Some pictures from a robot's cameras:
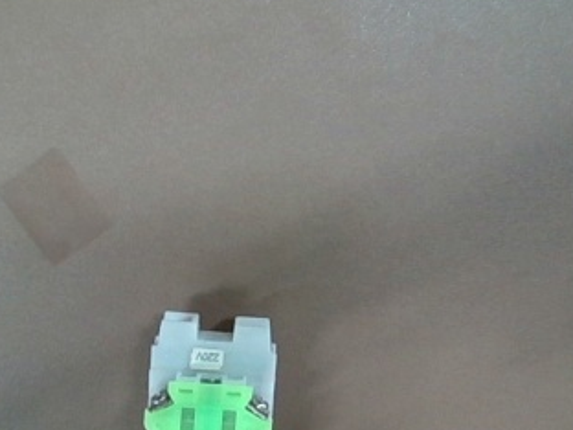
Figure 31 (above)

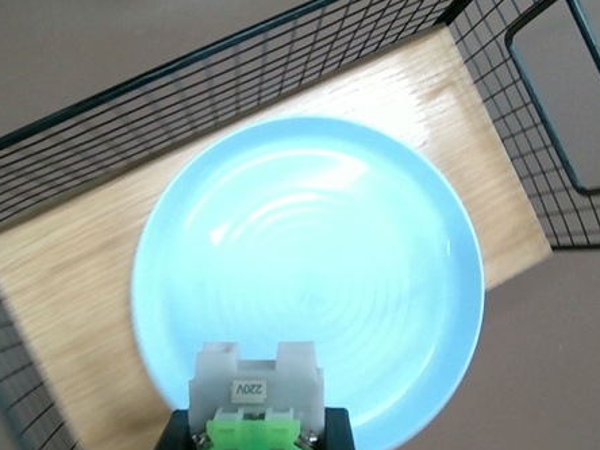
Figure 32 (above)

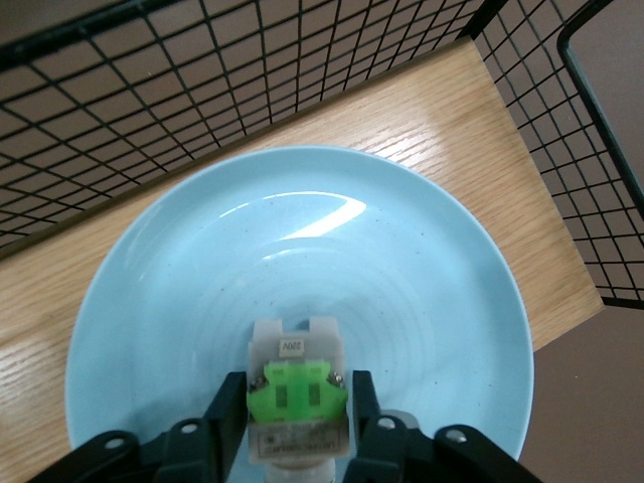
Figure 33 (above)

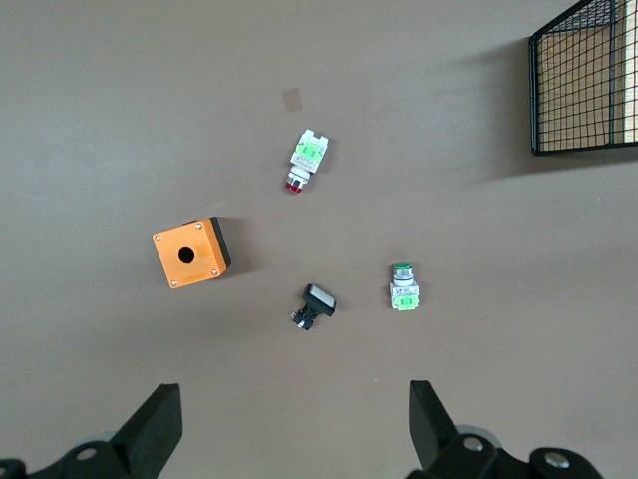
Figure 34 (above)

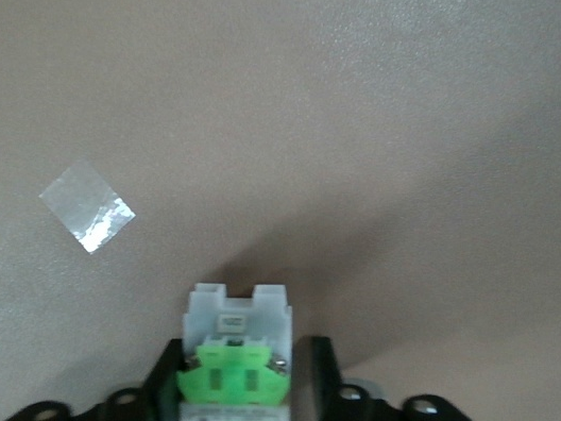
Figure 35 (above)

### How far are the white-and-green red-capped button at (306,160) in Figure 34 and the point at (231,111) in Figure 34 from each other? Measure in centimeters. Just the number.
13.1

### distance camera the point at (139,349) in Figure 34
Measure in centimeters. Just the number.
59.6

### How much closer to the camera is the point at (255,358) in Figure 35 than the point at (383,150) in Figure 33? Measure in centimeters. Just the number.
5.6

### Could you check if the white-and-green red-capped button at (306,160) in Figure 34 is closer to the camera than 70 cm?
yep

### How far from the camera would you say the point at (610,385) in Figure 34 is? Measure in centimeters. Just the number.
59.5

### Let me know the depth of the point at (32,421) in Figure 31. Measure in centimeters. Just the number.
23.5

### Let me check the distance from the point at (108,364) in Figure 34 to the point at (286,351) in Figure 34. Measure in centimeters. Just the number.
28.2

